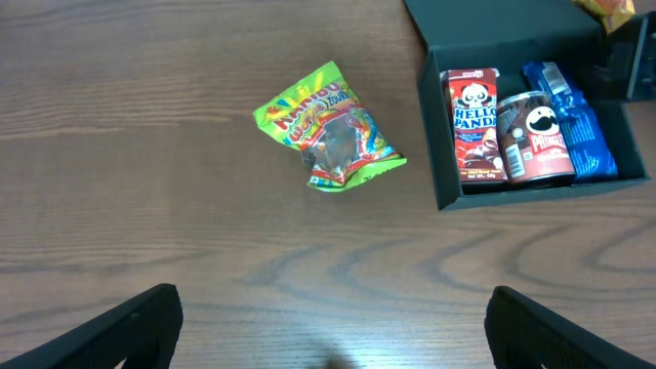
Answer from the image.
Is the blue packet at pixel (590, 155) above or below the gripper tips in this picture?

Above

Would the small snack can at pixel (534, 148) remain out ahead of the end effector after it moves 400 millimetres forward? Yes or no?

No

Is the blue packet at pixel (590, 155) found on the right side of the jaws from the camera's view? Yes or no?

Yes

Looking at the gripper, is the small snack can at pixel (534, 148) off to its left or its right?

right

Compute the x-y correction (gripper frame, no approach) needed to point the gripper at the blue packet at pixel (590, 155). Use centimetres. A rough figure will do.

29 to the right, 6 down

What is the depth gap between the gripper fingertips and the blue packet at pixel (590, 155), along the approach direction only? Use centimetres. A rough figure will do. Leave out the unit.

27

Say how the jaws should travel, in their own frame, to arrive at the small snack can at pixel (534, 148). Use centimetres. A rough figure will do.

23 to the right, 5 down, 28 forward

